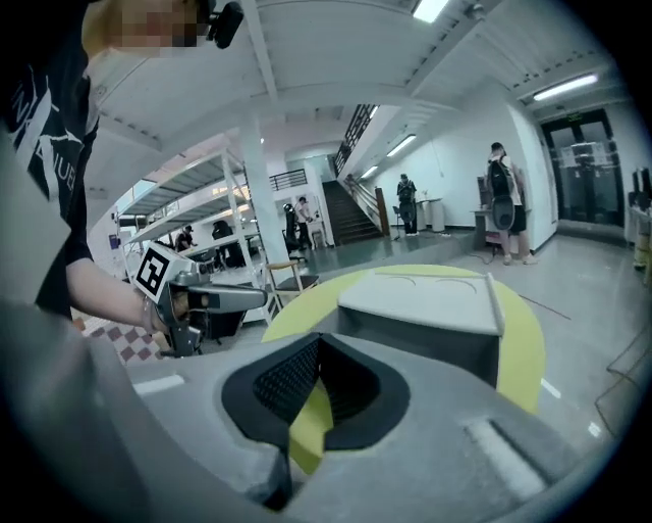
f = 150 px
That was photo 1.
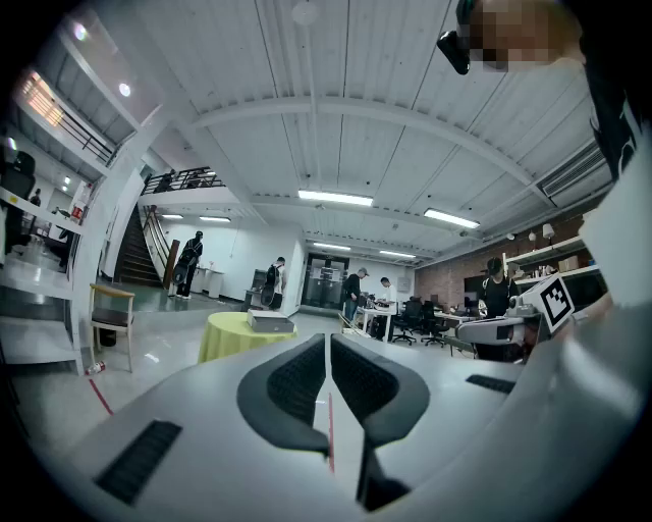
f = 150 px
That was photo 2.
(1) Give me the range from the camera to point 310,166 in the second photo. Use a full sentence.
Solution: Along the camera's viewing axis, point 310,166 in the second photo is 2.28 m out.
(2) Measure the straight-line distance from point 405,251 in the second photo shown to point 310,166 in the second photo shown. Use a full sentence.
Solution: Measured in 3D, the distance from point 405,251 in the second photo shown to point 310,166 in the second photo shown is 4.35 m.
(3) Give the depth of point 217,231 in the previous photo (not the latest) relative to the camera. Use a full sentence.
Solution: The estimated depth of point 217,231 in the previous photo (not the latest) from the camera is 2.37 m.
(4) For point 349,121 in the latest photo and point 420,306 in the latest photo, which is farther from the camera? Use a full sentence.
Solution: In terms of distance to the camera, between point 349,121 in the latest photo and point 420,306 in the latest photo the larger belongs to point 420,306 in the latest photo.
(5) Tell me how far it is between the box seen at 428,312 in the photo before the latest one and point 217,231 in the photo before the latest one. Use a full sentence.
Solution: The distance from the box seen at 428,312 in the photo before the latest one to point 217,231 in the photo before the latest one is 3.01 m.
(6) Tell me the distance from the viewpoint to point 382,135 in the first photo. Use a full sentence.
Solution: The distance from the camera to point 382,135 in the first photo is 2.86 m.
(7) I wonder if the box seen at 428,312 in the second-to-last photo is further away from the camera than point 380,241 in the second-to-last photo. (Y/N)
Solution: N
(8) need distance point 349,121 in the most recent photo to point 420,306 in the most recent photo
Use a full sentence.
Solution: The segment joining point 349,121 in the most recent photo and point 420,306 in the most recent photo has a length of 4.15 m.
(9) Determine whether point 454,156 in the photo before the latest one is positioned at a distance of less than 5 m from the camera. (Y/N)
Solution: Y
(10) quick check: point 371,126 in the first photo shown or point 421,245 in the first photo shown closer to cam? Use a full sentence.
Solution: Between point 371,126 in the first photo shown and point 421,245 in the first photo shown, the one closer to the camera is point 421,245 in the first photo shown.
